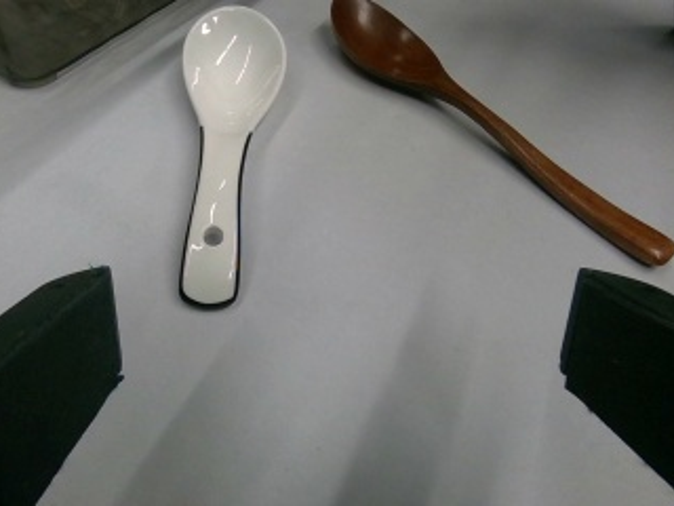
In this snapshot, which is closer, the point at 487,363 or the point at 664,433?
the point at 664,433

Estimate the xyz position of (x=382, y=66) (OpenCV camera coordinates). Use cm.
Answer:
(2.0, -8.5, 20.9)

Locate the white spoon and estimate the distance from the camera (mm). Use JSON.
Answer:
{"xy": [226, 148], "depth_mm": 155}

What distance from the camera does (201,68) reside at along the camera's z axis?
0.586 ft

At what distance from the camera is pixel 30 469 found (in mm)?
57

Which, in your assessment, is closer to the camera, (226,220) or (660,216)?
(226,220)

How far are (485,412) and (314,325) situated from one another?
0.054m

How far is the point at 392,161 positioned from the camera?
189 mm

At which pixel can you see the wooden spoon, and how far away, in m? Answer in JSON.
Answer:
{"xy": [493, 119], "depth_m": 0.200}

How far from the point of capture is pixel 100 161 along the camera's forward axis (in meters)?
0.158

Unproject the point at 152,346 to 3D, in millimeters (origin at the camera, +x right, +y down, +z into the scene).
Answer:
(-51, 26, 123)

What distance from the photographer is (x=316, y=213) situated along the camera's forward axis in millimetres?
164

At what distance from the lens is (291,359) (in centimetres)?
12.9

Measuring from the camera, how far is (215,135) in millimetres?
159

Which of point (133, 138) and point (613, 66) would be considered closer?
point (133, 138)

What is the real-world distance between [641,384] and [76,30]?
0.216m

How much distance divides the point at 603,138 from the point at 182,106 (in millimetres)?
195

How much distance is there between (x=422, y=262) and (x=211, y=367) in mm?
79

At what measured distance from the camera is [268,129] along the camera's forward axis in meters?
0.185
